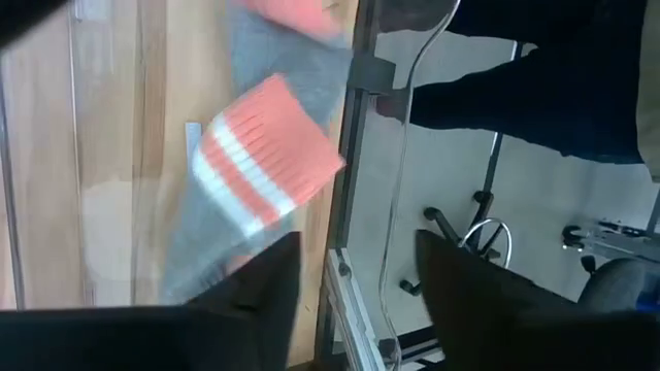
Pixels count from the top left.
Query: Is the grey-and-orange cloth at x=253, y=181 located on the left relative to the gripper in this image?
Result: yes
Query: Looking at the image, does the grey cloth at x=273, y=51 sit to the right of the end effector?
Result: no
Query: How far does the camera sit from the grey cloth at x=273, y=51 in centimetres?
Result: 22.6 cm
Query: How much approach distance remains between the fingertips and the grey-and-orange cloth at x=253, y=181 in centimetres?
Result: 11.9 cm
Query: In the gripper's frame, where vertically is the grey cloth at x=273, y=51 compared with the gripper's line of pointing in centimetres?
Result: up by 6.6 cm
